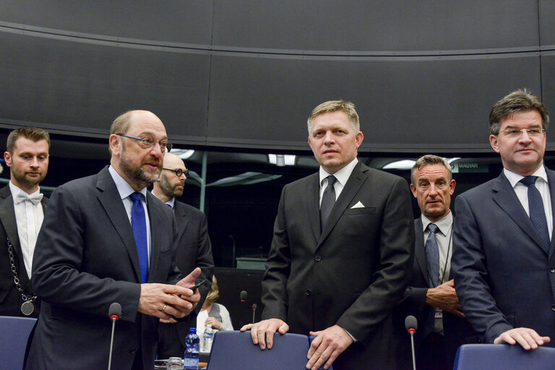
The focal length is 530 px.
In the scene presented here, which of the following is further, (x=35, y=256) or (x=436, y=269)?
(x=436, y=269)

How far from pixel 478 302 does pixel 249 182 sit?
11.2 ft

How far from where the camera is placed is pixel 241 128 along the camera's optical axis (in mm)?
5211

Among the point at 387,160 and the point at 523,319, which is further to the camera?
the point at 387,160

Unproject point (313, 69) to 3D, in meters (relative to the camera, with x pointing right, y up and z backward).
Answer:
(0.36, 1.16, -5.31)

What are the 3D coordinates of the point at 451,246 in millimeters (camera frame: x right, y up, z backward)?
(926, -329, -2832)

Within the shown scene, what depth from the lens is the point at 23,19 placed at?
16.5 feet

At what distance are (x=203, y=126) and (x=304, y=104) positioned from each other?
3.34ft

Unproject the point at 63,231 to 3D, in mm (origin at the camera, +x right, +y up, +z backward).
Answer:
(-746, -162, -1851)

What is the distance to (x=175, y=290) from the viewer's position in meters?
1.85

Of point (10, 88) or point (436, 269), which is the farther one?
point (10, 88)

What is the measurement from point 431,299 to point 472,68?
3.32 metres

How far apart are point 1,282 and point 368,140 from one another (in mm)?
3431

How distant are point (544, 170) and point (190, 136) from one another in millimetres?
3573

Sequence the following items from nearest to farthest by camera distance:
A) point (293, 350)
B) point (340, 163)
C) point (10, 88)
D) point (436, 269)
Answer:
point (293, 350)
point (340, 163)
point (436, 269)
point (10, 88)

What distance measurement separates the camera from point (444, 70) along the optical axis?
17.0ft

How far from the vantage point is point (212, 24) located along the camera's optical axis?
5.42 meters

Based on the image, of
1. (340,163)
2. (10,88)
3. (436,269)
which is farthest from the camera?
(10,88)

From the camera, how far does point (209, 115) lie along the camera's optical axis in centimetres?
523

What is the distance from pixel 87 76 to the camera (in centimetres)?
508

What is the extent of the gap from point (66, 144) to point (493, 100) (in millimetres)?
4049

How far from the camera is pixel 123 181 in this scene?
2072 mm

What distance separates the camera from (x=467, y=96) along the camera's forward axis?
5.08 meters
